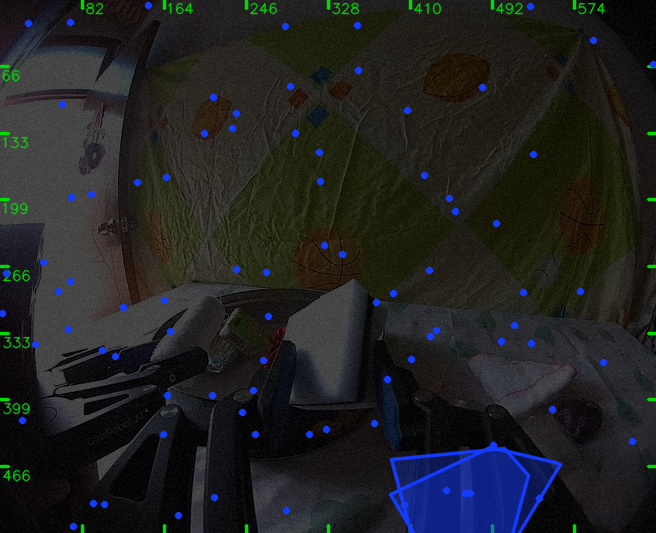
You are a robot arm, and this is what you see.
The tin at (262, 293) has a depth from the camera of 39.4 centimetres.
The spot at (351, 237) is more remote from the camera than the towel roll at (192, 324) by 29.7 centimetres.
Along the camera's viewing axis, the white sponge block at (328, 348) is 10.4 centimetres out.
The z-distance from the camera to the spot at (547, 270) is 36.3 centimetres.
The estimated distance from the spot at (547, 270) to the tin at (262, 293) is 54.4 centimetres.
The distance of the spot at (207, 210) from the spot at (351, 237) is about 36.9 centimetres.
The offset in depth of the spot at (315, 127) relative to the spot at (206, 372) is 14.9 centimetres.
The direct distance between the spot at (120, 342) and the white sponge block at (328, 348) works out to 42.9 centimetres.
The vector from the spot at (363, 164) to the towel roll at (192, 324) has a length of 38.3 centimetres.
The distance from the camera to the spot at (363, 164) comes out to 41.7 centimetres.
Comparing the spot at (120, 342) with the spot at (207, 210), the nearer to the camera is the spot at (120, 342).
